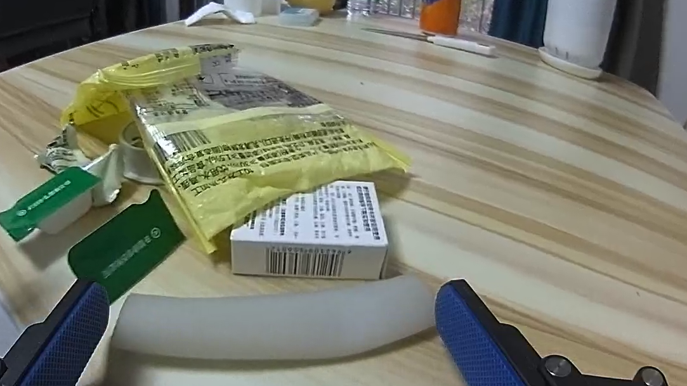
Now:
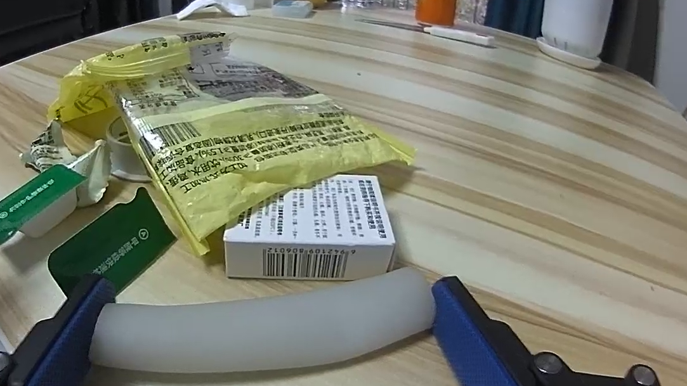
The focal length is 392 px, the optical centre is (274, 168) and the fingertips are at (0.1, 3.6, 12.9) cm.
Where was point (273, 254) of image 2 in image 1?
[276, 253]
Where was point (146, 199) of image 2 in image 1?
[158, 201]
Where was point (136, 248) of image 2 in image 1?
[149, 246]
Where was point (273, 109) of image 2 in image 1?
[278, 118]
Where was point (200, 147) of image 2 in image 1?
[210, 154]
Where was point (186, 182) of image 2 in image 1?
[197, 185]
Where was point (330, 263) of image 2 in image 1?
[327, 262]
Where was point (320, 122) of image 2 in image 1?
[322, 131]
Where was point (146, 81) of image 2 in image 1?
[159, 90]
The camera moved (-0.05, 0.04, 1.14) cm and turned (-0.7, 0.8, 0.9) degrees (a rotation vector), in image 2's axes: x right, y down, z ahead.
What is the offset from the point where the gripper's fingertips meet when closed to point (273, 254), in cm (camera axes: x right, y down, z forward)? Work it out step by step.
Same point in image 1: (276, 253)
Lens distortion: small
Without the rotation = (276, 253) rotated by (0.7, -0.8, -0.9) degrees = (272, 248)
Parallax in y = 248 - 254 = -6 px, too small to triangulate
Depth by eye: about 12.0 cm
Right of the camera = (x - centre x) * depth / focal length = (273 - 274) * 12.0 / 392 = 0.0 cm
Down from the camera = (y - centre y) * depth / focal length = (254 - 168) * 12.0 / 392 = 2.6 cm
Offset = (right, down, depth) - fingertips = (0.0, 2.6, 12.0) - (0.1, 3.6, 12.9) = (-0.1, -1.0, -0.9) cm
Between the fingers? maybe
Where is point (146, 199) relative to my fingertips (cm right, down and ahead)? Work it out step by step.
Same point in image 1: (158, 201)
Lens distortion: small
Without the rotation = (158, 201) rotated by (0.7, -0.8, -0.9) degrees = (153, 198)
Parallax in x = 153 - 146 = 7 px, too small to triangulate
Depth by eye: about 13.5 cm
Right of the camera: about -4.6 cm
Down from the camera: about 1.1 cm
Offset = (right, down, depth) - fingertips = (-4.6, 1.1, 13.5) - (0.1, 3.6, 12.9) = (-4.7, -2.5, 0.6) cm
Between the fingers? no
